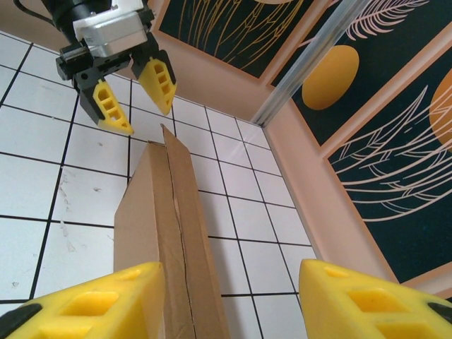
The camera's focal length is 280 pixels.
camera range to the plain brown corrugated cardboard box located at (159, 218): 0.25m
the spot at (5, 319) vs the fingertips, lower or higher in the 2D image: lower
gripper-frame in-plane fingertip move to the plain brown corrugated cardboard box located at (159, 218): 0.06m to the left and 0.08m down
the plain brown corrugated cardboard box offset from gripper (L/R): 0.06m to the left
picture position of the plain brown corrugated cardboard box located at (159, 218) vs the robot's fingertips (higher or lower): higher
